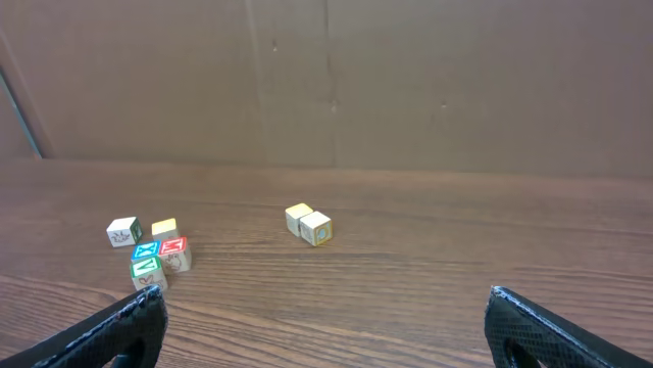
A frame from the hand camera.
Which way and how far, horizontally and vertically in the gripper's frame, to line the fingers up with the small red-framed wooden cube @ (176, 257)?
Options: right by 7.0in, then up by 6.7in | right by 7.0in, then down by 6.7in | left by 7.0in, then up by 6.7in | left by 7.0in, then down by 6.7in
left by 7.0in, then down by 6.7in
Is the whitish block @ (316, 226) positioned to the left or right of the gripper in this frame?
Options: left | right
left
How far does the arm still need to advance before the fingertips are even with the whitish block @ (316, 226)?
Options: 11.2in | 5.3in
11.2in
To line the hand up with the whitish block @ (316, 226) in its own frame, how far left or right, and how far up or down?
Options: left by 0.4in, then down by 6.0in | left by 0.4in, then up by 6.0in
left by 0.4in, then down by 6.0in
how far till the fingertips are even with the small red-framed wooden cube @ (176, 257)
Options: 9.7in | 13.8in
9.7in
